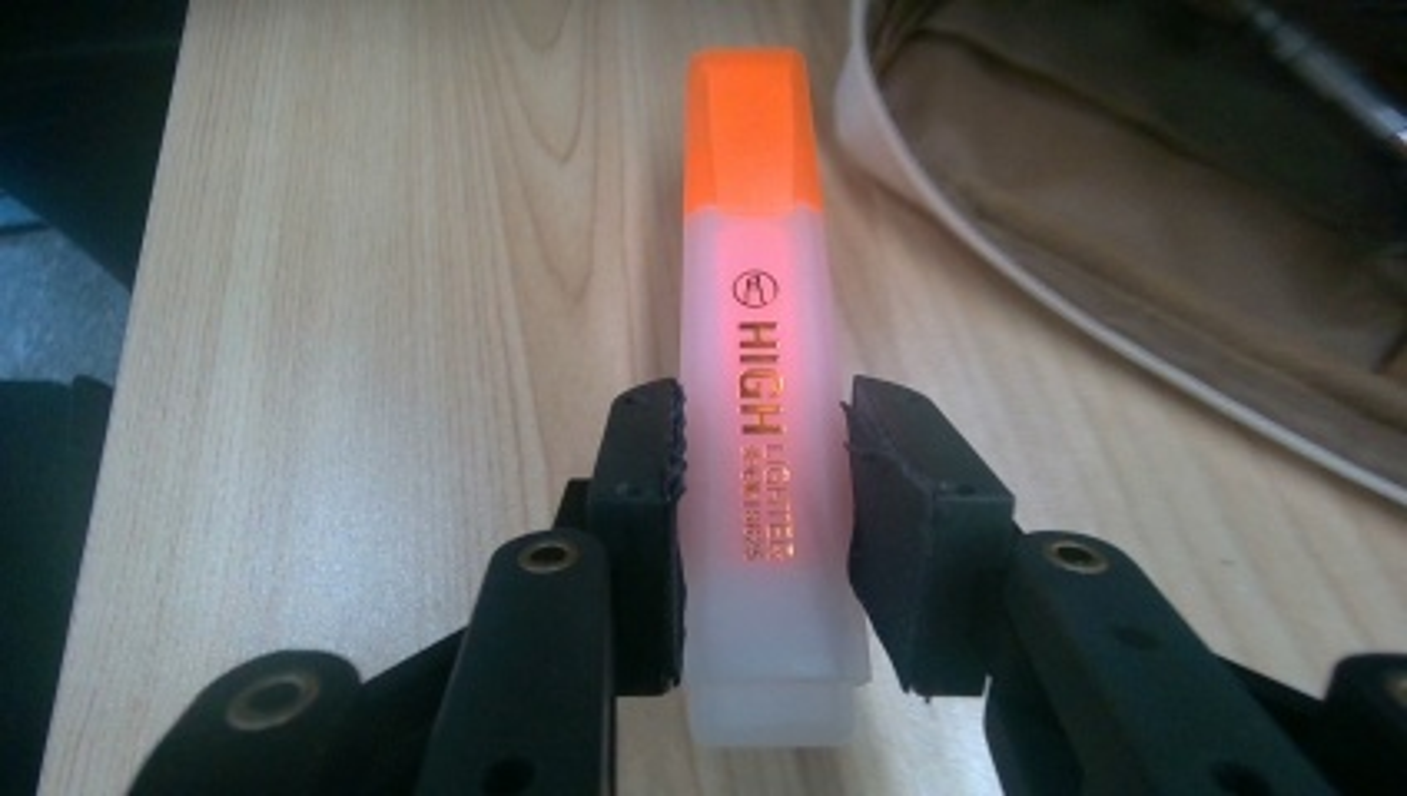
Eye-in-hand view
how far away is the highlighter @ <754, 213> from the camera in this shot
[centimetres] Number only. 11.0
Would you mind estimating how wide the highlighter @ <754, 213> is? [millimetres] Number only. 20
